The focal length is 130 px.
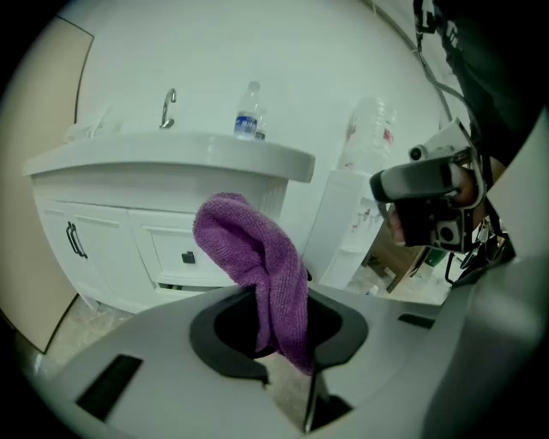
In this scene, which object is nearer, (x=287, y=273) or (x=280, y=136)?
(x=287, y=273)

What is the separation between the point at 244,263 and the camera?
0.276 ft

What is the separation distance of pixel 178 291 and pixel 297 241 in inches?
30.58

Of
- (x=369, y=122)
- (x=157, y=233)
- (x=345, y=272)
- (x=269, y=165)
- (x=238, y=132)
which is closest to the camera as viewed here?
(x=269, y=165)

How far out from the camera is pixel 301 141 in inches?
25.42

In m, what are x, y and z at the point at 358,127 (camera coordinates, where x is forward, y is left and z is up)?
(0.579, -0.485, 0.535)

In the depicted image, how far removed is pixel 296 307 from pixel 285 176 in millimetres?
190

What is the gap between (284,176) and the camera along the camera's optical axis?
8.33 inches

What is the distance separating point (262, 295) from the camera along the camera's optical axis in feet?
0.253

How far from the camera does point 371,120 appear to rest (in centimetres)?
50.0

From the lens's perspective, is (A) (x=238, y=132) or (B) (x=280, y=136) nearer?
(A) (x=238, y=132)

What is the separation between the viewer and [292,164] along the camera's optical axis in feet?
0.672

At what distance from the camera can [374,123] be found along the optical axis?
492 millimetres

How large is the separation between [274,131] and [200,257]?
656 millimetres

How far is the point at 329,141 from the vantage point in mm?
673

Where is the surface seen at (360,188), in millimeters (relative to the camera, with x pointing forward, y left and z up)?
(558, -423, 153)

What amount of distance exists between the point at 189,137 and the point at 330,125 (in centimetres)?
79.3

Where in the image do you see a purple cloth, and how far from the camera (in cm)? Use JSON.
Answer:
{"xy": [258, 267], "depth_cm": 8.6}

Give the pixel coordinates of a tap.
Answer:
(165, 123)
